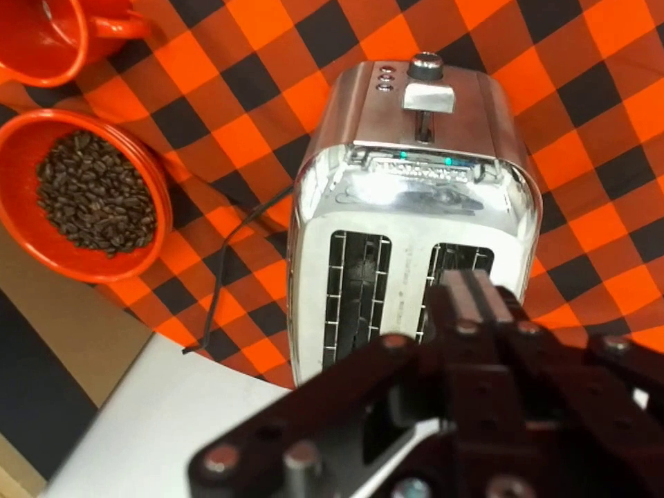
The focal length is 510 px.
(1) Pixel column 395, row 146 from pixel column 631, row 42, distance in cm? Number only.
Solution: 24.0
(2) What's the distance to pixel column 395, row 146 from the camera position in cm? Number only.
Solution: 28.6
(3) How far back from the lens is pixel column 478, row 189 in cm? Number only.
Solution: 27.6
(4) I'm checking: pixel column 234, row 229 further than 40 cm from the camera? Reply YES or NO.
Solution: YES
